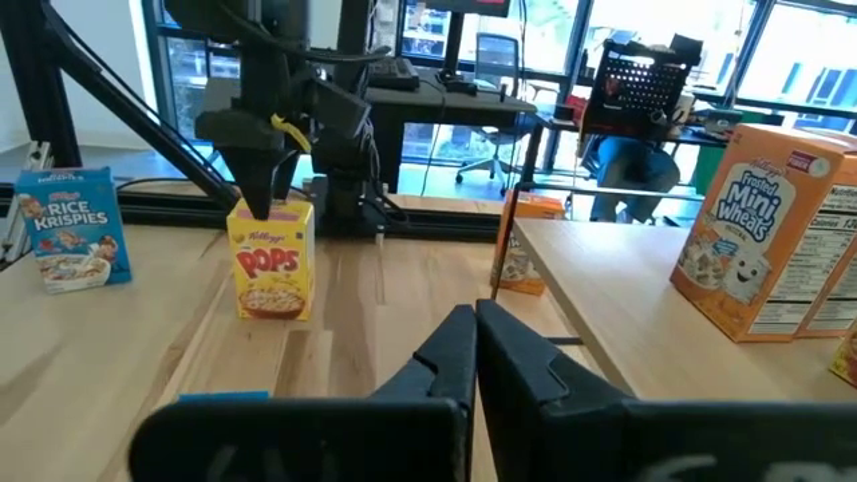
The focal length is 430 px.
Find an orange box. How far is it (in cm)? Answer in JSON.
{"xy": [522, 280], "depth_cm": 56.6}
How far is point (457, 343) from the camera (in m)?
0.077
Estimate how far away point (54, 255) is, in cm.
43.2
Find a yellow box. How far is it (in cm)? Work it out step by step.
Position in the image: (272, 243)
Endpoints: (233, 260), (314, 260)
Apparent span = 314 - 233 = 81 px
Actual span ~ 7.7 cm
Depth = focal length * actual span / apparent span = 430 * 7.7 / 81 = 40.9 cm
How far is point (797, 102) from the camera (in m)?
3.937
